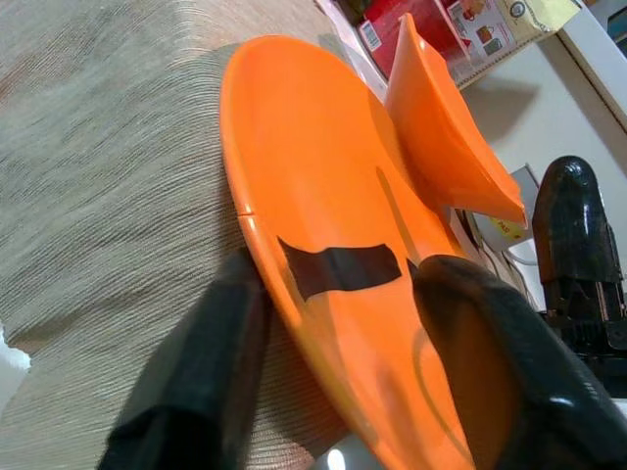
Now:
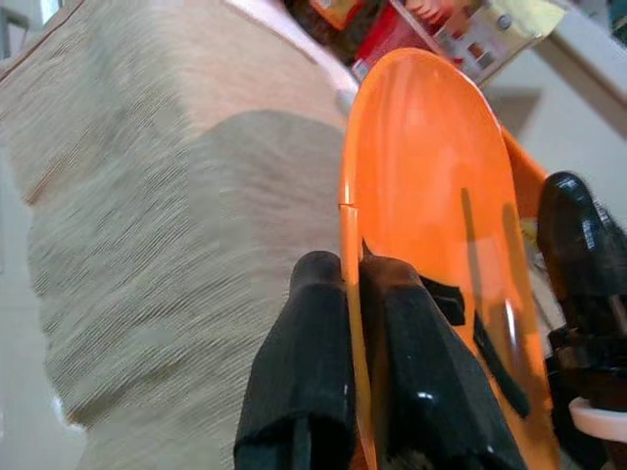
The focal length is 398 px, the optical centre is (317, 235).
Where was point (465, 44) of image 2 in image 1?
[475, 26]
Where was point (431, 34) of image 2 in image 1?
[445, 6]
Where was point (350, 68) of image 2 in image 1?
[357, 28]
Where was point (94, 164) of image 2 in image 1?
[69, 67]
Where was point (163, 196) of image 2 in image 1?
[145, 110]
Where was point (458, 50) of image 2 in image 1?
[467, 30]
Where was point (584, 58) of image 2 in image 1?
[586, 62]
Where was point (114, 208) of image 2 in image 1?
[87, 117]
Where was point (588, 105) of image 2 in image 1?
[581, 110]
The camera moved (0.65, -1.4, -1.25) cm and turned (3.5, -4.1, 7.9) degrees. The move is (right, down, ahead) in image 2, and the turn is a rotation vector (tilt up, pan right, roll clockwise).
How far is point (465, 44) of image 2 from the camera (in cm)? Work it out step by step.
Same point in image 1: (475, 26)
Lens distortion: small
Corrected for the turn = (475, 26) rotated by (-3.5, 4.1, -7.9) degrees = (474, 29)
Disparity in y = 29 - 44 = -15 px
Pixels from centre = 29 - 235 = -206 px
Depth = (focal length × move down - pixels from centre × move ahead) / disparity = (398 × (-1.4) - (-206) × (-1.25)) / (-15) = (-557.2 - 257.5) / (-15) = -814.7 / (-15) = 54.3 cm
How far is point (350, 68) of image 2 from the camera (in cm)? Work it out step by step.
Same point in image 1: (357, 28)
Lens distortion: small
Corrected for the turn = (357, 28) rotated by (-3.5, 4.1, -7.9) degrees = (358, 51)
Disparity in y = 51 - 68 = -17 px
Pixels from centre = 51 - 235 = -184 px
Depth = (focal length × move down - pixels from centre × move ahead) / disparity = (398 × (-1.4) - (-184) × (-1.25)) / (-17) = (-557.2 - 230) / (-17) = -787.2 / (-17) = 46.3 cm
